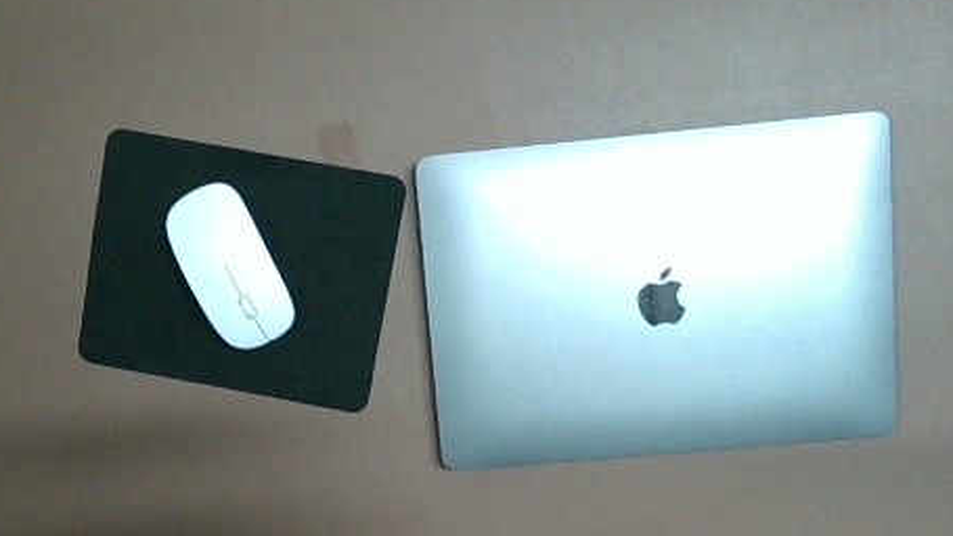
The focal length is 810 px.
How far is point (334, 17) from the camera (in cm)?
53.0
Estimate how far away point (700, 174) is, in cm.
52.2
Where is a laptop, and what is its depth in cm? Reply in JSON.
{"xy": [681, 289], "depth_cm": 53.1}
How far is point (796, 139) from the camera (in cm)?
51.6
